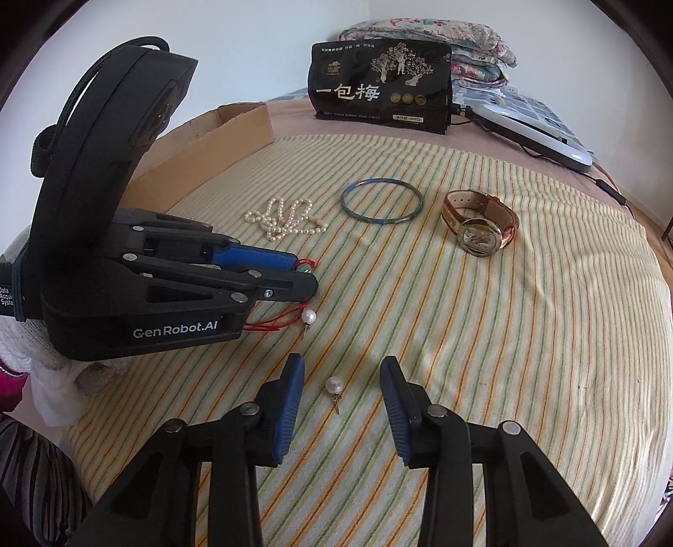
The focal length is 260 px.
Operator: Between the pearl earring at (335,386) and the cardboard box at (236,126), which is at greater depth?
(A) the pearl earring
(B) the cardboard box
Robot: B
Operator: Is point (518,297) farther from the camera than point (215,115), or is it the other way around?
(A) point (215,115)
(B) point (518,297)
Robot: A
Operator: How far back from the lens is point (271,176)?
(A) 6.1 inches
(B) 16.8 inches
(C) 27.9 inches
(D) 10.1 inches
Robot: D
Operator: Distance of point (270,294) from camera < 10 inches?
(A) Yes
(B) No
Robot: A
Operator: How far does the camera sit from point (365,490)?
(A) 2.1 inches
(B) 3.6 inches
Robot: B
